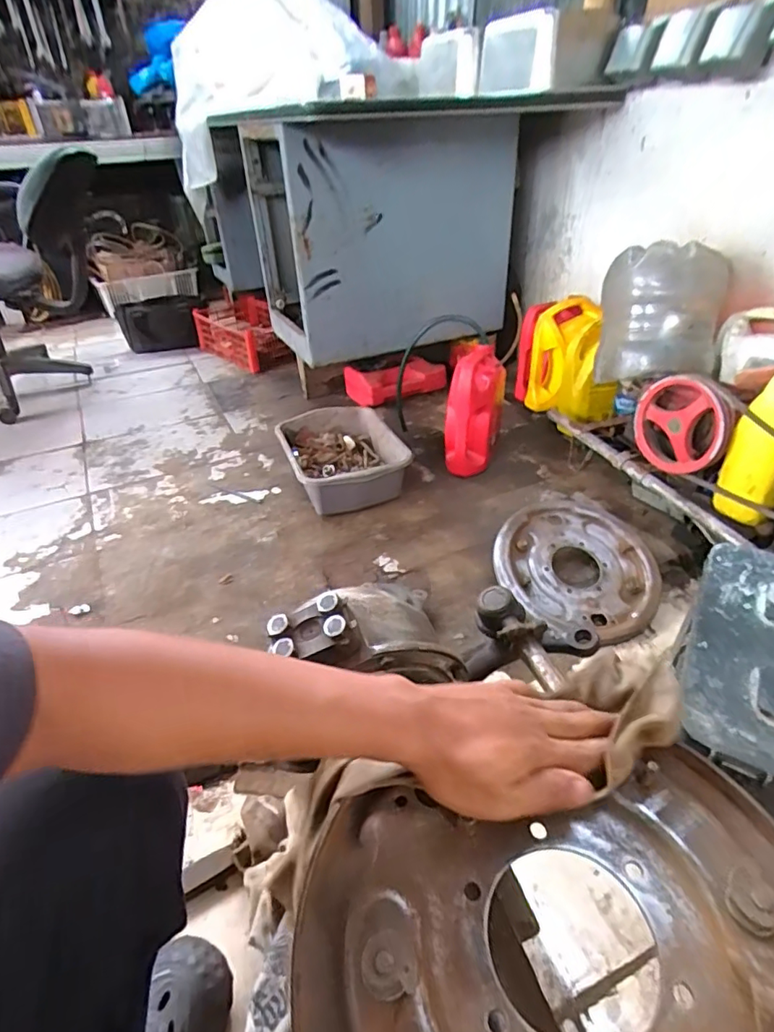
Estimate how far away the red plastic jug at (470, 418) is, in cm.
132.9
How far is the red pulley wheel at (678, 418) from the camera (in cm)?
104.9
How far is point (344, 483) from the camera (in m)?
1.267
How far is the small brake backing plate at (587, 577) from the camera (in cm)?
99.5
